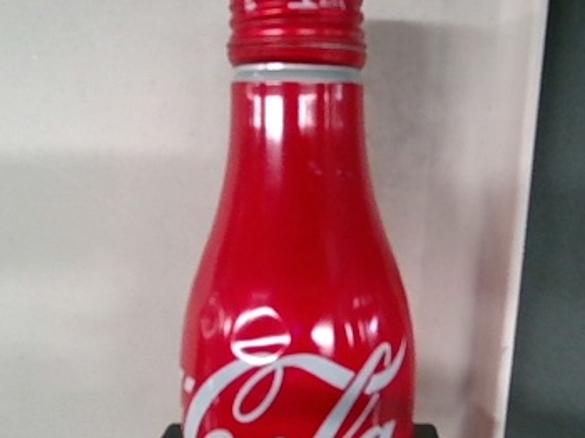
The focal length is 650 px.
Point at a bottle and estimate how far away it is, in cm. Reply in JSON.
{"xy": [298, 350], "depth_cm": 11.6}
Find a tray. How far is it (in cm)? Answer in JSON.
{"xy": [12, 71], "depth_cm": 17.9}
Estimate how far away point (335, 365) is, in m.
0.116
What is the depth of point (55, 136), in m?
0.181
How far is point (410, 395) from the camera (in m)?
0.132
